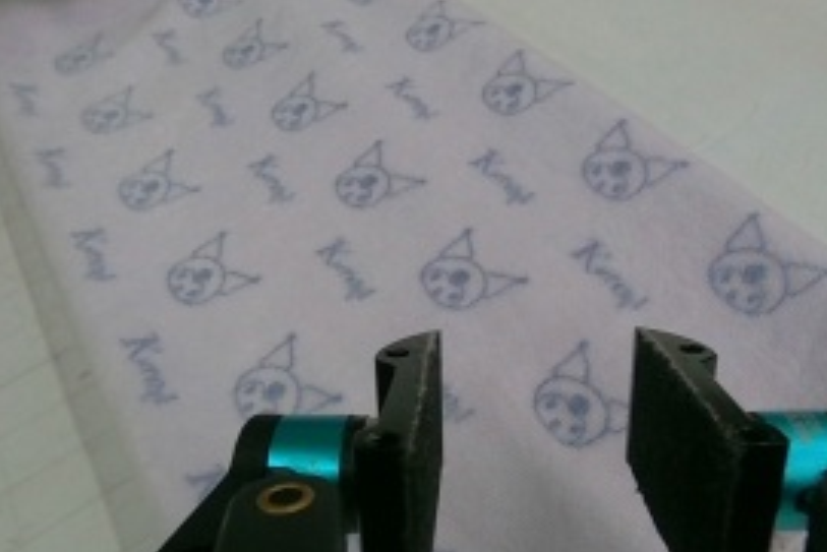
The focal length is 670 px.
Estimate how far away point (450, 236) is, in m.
0.22
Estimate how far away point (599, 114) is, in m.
0.23
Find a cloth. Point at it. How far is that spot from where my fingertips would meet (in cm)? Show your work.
Where the fingertips would meet: pixel (521, 401), depth ~ 11.2 cm
Cloth: pixel (328, 178), depth ~ 23.9 cm
Forward = object depth - fingertip depth = 23.9 - 11.2 = 12.7 cm
Right of the fingertips ~ -6.0 cm
Down from the fingertips ~ -7.3 cm
Distance = sqrt(forward**2 + right**2 + down**2) = sqrt(12.7**2 + (-6.0)**2 + (-7.3)**2) = 15.8 cm
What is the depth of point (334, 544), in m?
0.06
